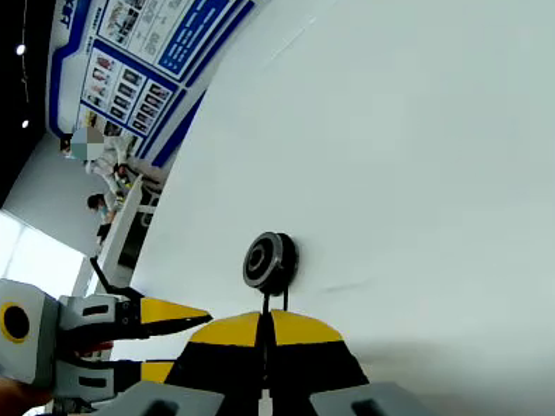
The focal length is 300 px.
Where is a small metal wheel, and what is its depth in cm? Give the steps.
Position in the image: (270, 260)
Opposite edges: (258, 288), (285, 234)
Apparent size = sqrt((285 - 258)^2 + (288 - 234)^2) = 60 px
True size: about 4.1 cm
Distance = focal length * true size / apparent size = 300 * 4.1 / 60 = 20.5 cm
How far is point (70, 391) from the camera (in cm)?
12.1
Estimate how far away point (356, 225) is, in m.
0.169
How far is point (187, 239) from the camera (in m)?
0.421
